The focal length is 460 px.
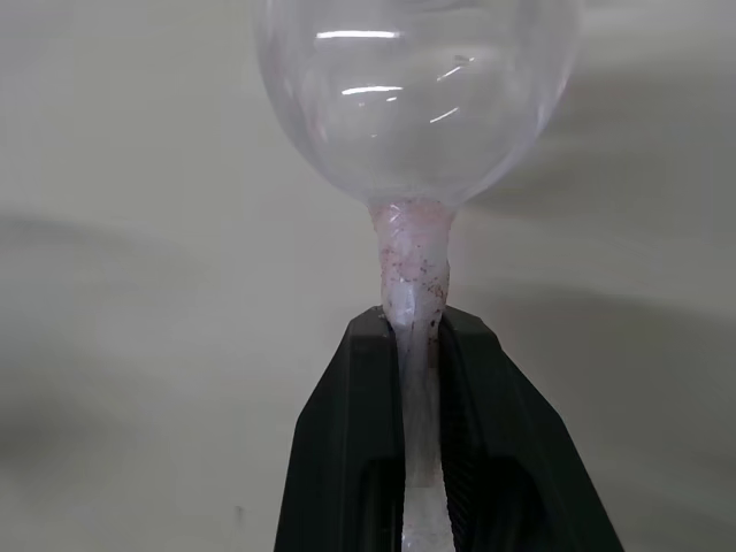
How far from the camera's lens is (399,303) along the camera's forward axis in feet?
0.279

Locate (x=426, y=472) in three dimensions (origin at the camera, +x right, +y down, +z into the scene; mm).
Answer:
(12, 37, 86)

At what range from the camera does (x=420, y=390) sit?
8.3 centimetres

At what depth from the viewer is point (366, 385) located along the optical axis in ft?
0.219

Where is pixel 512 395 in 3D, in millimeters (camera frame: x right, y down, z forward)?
(22, 18, 67)

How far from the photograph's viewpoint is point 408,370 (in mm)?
83

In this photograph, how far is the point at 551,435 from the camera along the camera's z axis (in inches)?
2.49

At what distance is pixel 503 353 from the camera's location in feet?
0.243

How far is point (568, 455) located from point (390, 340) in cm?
3.1

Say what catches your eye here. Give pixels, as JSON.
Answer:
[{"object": "wine glass", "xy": [415, 104]}]

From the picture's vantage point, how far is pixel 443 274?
8.9 centimetres

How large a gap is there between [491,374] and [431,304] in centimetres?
1.9

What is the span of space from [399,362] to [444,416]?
0.012 m

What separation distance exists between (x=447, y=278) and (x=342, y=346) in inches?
1.06

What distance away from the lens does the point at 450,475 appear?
0.248 feet
